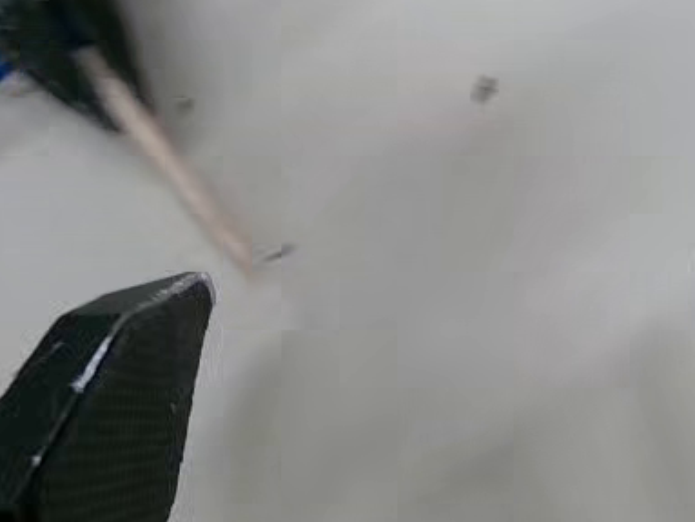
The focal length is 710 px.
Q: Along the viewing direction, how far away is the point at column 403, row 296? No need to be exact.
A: 15cm
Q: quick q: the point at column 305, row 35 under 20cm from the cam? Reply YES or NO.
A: YES
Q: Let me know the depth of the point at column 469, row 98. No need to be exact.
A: 17cm
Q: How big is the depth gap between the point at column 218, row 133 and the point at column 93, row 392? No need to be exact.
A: 10cm
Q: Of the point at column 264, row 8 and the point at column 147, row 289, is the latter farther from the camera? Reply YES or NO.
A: NO
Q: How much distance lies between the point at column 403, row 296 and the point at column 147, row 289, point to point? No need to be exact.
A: 7cm
